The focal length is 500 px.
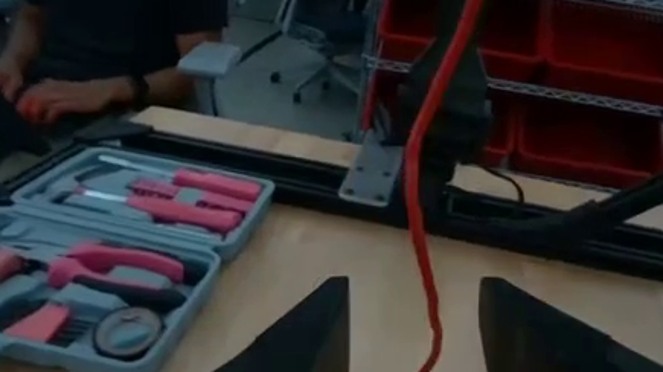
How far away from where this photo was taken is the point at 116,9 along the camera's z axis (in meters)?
1.150

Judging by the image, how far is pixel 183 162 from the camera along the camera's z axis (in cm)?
55.7

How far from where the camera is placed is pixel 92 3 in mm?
1151

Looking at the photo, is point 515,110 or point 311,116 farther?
point 311,116

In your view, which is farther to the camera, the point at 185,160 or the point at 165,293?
the point at 185,160

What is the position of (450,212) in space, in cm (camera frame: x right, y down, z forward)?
(12.5, 2.8, 50.8)

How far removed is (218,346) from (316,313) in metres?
0.286

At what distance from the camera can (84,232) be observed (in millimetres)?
415

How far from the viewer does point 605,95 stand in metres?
1.624

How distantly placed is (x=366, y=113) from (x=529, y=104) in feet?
2.033

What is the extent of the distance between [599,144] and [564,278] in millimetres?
1585

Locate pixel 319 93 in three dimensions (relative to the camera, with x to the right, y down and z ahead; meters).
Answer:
(-0.070, -0.575, 3.159)

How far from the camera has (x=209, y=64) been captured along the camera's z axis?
1.059 meters

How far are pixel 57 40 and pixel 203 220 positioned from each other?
3.234 feet

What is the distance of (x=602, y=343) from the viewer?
70 millimetres

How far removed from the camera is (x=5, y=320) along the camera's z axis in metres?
0.333

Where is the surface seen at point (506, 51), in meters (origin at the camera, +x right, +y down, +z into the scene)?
(0.610, -0.468, 1.694)

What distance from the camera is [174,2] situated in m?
1.185

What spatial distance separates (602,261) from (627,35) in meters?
1.626

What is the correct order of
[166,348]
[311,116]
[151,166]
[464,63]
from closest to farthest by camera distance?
[166,348]
[464,63]
[151,166]
[311,116]

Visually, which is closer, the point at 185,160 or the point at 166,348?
the point at 166,348

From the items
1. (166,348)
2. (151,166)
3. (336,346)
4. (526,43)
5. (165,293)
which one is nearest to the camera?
(336,346)

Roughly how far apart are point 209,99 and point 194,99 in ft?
0.146
